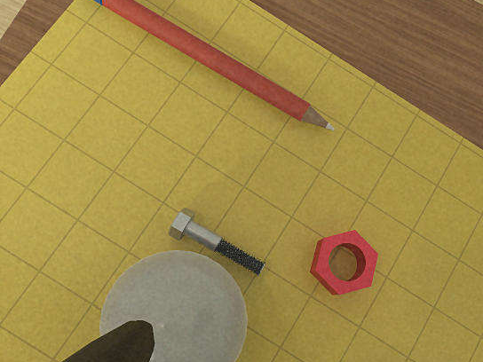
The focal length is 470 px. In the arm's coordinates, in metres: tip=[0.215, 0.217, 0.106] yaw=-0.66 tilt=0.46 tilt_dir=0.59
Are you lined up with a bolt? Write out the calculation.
Bolt: at (211, 240)
Spot straight below the gripper: (285, 313)
Error right in the image ≈ -0.032 m
Error up in the image ≈ 0.033 m
Image right, in the arm's axes = (cos(yaw), sin(yaw)) = (cos(-0.66), sin(-0.66)) = (0.790, -0.613)
Image up, in the arm's axes = (-sin(yaw), cos(yaw)) = (0.613, 0.790)
Move = error right × image right + error up × image up = -0.032 × (0.790, -0.613) + 0.033 × (0.613, 0.790) = (-0.005, 0.046) m
New position = tip + move = (0.215, 0.217) + (-0.005, 0.046) = (0.210, 0.263) m
Length of the move = √((-0.005)² + 0.046²) = 0.046 m
Lined up (within 0.02 m)? 0.046 ≥ 0.02, so no
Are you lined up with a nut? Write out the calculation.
Nut: at (360, 255)
Spot straight below the gripper: (285, 313)
Error right in the image ≈ 0.034 m
Error up in the image ≈ 0.024 m
Image right, in the arm's axes = (cos(yaw), sin(yaw)) = (cos(-0.66), sin(-0.66)) = (0.790, -0.613)
Image up, in the arm's axes = (-sin(yaw), cos(yaw)) = (0.613, 0.790)
Move = error right × image right + error up × image up = 0.034 × (0.790, -0.613) + 0.024 × (0.613, 0.790) = (0.042, -0.002) m
New position = tip + move = (0.215, 0.217) + (0.042, -0.002) = (0.257, 0.215) m
Length of the move = √(0.042² + (-0.002)²) = 0.042 m
Lined up (within 0.02 m)? 0.042 ≥ 0.02, so no
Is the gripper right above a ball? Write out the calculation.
Ball: at (180, 319)
Spot straight below the gripper: (285, 313)
Error right in the image ≈ -0.042 m
Error up in the image ≈ 0.003 m
Image right, in the arm's axes = (cos(yaw), sin(yaw)) = (cos(-0.66), sin(-0.66)) = (0.790, -0.613)
Image up, in the arm's axes = (-sin(yaw), cos(yaw)) = (0.613, 0.790)
Move = error right × image right + error up × image up = -0.042 × (0.790, -0.613) + 0.003 × (0.613, 0.790) = (-0.031, 0.028) m
New position = tip + move = (0.215, 0.217) + (-0.031, 0.028) = (0.184, 0.245) m
Length of the move = √((-0.031)² + 0.028²) = 0.042 m
Lined up (within 0.02 m)? 0.042 ≥ 0.02, so no
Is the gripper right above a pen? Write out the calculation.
Pen: at (211, 58)
Spot straight below the gripper: (285, 313)
Error right in the image ≈ -0.031 m
Error up in the image ≈ 0.119 m
Image right, in the arm's axes = (cos(yaw), sin(yaw)) = (cos(-0.66), sin(-0.66)) = (0.790, -0.613)
Image up, in the arm's axes = (-sin(yaw), cos(yaw)) = (0.613, 0.790)
Move = error right × image right + error up × image up = -0.031 × (0.790, -0.613) + 0.119 × (0.613, 0.790) = (0.048, 0.113) m
New position = tip + move = (0.215, 0.217) + (0.048, 0.113) = (0.263, 0.330) m
Length of the move = √(0.048² + 0.113²) = 0.123 m
Lined up (within 0.02 m)? 0.123 ≥ 0.02, so no
